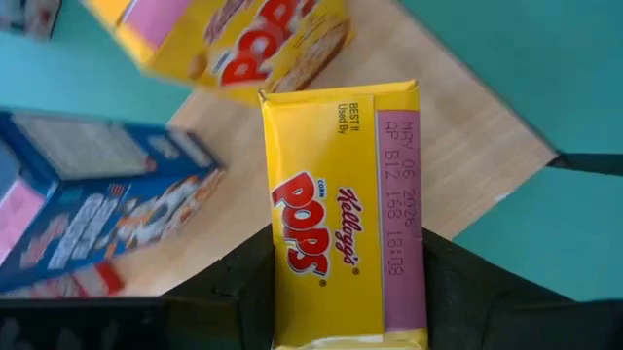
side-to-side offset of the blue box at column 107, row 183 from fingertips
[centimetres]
left: 9.9 centimeters

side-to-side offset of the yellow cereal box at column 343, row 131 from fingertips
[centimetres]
left: 0.3 centimeters

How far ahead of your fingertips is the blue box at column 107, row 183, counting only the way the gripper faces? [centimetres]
2.8 centimeters

